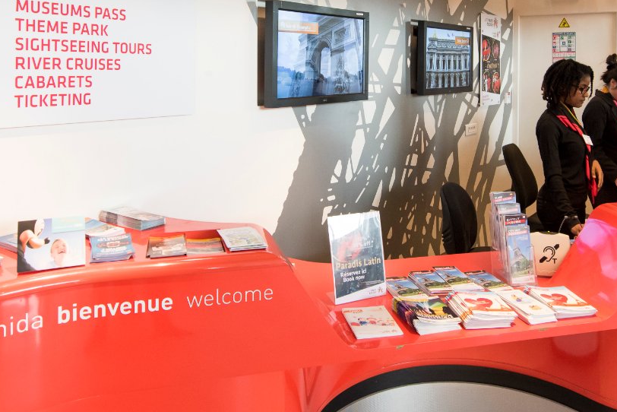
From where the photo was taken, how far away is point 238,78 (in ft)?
11.3

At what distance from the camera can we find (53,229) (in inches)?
83.0

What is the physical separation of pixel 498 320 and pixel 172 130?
5.94ft

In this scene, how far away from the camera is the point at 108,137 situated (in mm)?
2887

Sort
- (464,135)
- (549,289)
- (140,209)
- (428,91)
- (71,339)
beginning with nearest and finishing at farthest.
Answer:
(71,339)
(549,289)
(140,209)
(428,91)
(464,135)

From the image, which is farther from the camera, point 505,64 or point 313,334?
point 505,64

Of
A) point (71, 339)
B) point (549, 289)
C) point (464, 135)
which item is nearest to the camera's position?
point (71, 339)

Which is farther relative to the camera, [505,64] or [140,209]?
[505,64]

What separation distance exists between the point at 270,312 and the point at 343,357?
28 centimetres

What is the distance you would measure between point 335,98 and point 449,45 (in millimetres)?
1961

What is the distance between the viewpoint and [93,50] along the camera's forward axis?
2.73 meters

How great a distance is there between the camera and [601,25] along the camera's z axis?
706cm

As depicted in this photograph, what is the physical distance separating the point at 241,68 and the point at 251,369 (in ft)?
6.05

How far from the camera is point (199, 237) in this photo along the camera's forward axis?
2.44m

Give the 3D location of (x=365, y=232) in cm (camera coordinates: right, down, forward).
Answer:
(23, 8, 237)

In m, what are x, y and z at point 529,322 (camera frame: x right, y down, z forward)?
(0.77, 0.39, 2.19)

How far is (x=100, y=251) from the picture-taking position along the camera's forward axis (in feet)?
7.09

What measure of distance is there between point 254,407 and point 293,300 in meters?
0.37

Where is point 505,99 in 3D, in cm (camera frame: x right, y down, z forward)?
(242, -131, 730)

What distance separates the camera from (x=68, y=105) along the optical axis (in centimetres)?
268

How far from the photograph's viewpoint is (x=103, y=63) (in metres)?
2.78

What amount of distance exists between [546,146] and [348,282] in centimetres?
178

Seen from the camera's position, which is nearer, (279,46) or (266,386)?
(266,386)
